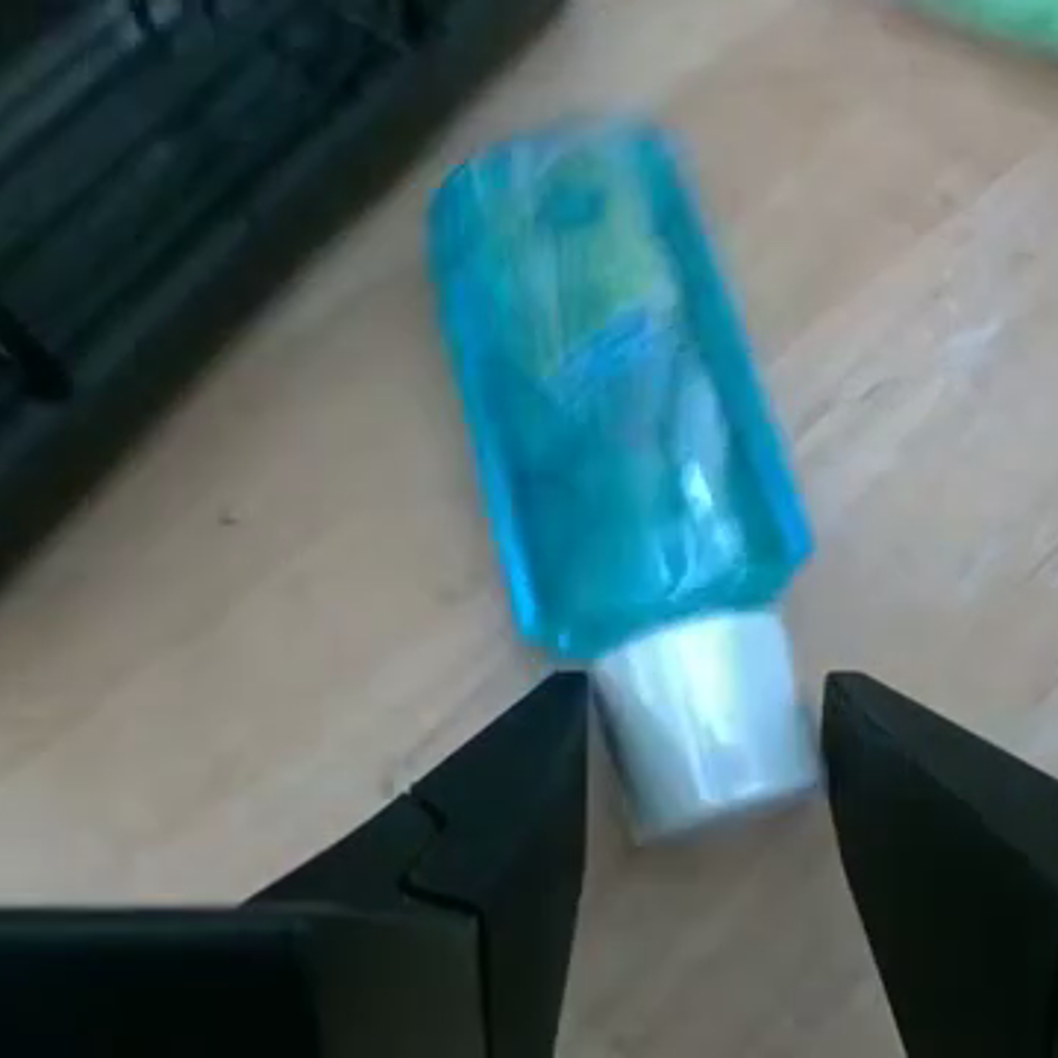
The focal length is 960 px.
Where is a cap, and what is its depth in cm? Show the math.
Pixel: (706, 721)
Opposite edges: (679, 625), (733, 815)
Span in the image = √((733 − 679)² + (815 − 625)²) = 198 px
Physical span ≈ 2.1 cm
Depth = focal length × physical span ÷ span in the image = 960 × 2.1 ÷ 198 = 10.2 cm
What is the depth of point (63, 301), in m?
0.117
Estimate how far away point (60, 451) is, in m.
0.116
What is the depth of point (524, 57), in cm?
15.6
